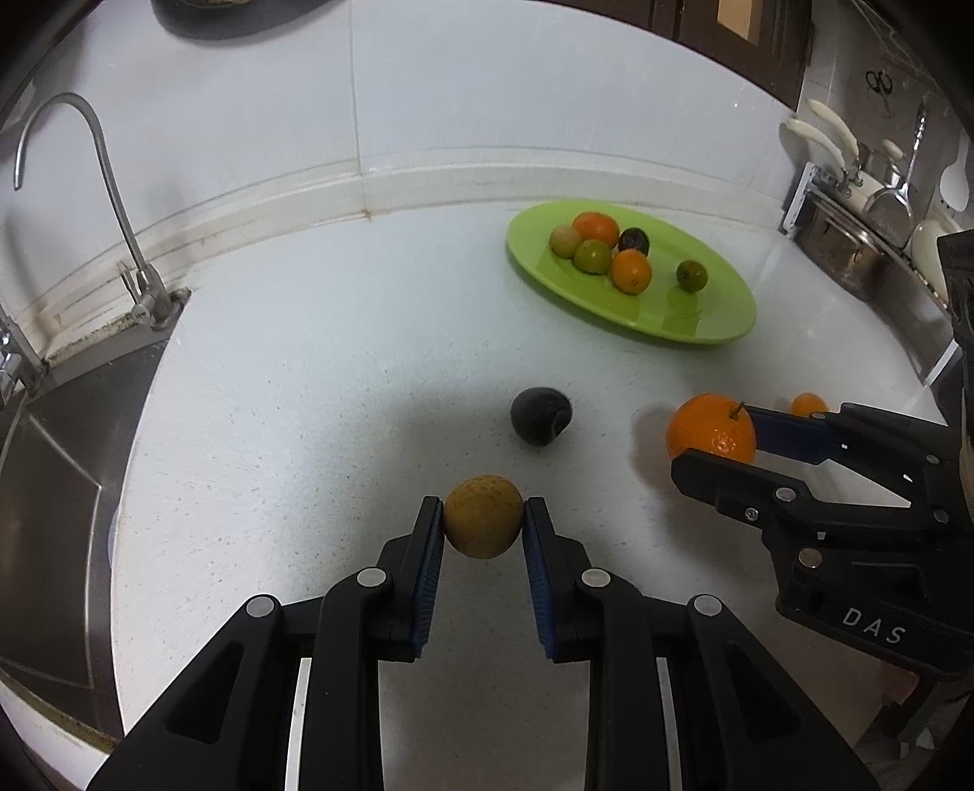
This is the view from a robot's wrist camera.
Please work out how wide the tan fruit located at 481,512 is.
A: 2.3 cm B: 1.0 cm
=> A: 2.3 cm
Estimate the true distance between the tan fruit located at 481,512 and the green plate located at 718,314.
A: 14.4 cm B: 24.9 cm C: 43.2 cm D: 8.3 cm
=> B: 24.9 cm
How far from the camera would you say the tan fruit located at 481,512 is?
A: 10.5 cm B: 18.0 cm
=> A: 10.5 cm
